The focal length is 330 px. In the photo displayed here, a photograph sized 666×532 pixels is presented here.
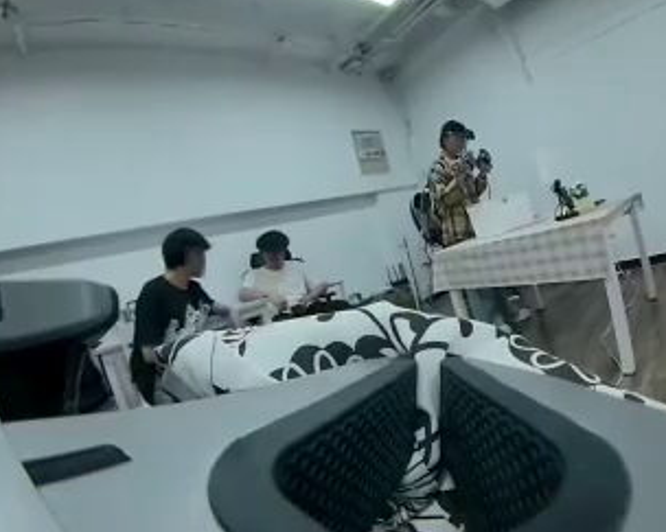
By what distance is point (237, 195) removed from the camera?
9.766ft

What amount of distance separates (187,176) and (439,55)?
3053 millimetres

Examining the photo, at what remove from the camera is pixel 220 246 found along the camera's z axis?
2930 millimetres

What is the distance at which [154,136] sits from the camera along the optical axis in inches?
103.95

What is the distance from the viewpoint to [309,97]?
334.7cm

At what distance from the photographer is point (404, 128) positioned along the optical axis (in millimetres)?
3972

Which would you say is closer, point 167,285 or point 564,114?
point 167,285

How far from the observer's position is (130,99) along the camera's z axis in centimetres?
253.8

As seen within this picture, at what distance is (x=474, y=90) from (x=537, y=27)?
991mm

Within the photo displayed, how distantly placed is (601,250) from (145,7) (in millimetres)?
3640

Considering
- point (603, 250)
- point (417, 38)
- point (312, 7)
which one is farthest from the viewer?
point (417, 38)

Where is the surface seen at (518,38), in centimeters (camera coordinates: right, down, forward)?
(175.4, -225.8, 240.0)

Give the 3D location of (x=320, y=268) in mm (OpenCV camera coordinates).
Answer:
(-120, 24, 3370)

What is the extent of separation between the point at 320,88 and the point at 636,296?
143.77 inches

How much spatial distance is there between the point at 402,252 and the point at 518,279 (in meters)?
2.438

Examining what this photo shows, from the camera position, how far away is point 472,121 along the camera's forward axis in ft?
10.430

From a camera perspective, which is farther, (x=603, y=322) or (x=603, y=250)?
(x=603, y=322)

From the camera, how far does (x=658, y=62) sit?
1437mm

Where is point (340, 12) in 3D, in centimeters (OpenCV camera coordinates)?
(-7.2, -258.9, 283.3)

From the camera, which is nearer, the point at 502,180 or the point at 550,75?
the point at 550,75

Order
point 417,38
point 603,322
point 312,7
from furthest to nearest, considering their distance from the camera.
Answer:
point 417,38 > point 312,7 > point 603,322

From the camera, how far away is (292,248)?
3243mm

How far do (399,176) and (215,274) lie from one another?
234.3 cm
